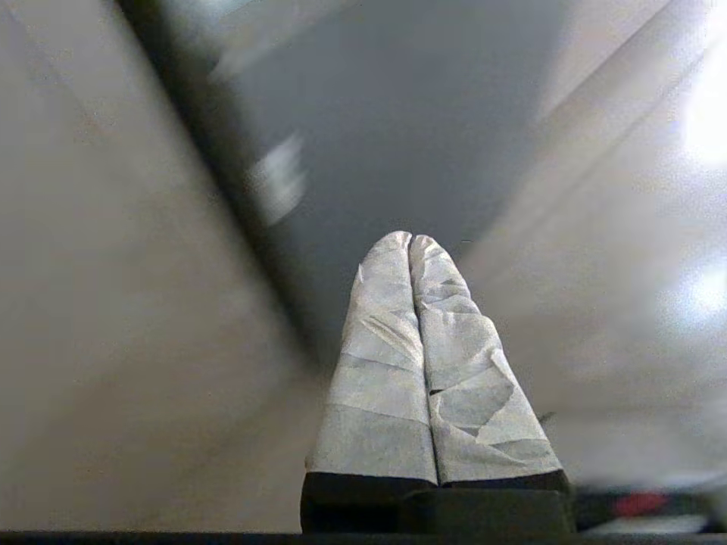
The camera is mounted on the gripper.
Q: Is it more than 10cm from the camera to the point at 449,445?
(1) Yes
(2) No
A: (2) No
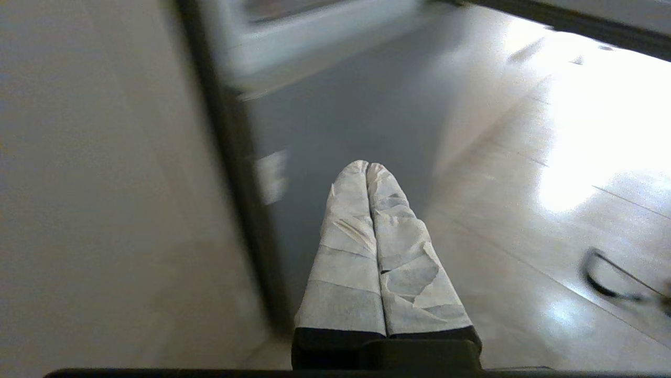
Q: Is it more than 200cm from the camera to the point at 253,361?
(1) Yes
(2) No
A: (2) No
